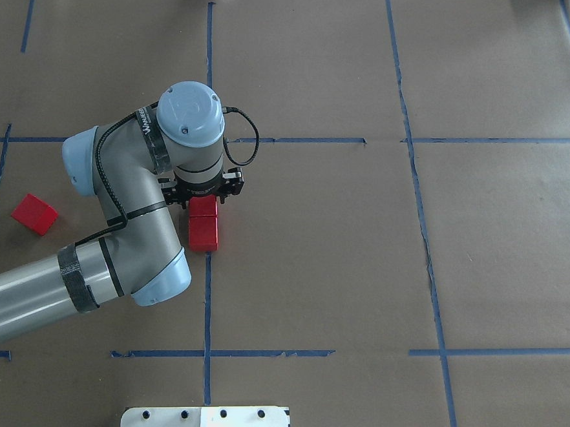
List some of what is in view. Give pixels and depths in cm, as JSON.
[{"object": "brown paper mat", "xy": [430, 226], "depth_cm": 83.5}]
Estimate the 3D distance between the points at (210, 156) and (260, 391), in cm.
41.0
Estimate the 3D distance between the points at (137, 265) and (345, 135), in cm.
55.4
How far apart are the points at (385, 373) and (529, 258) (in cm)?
34.6
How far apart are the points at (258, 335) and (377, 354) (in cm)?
20.2
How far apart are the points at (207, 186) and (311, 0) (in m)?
0.604
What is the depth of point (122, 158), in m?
0.521
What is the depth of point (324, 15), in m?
1.013
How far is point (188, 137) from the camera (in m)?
0.515
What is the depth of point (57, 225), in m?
0.830
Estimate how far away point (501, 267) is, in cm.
81.5
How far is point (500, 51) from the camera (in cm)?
97.9
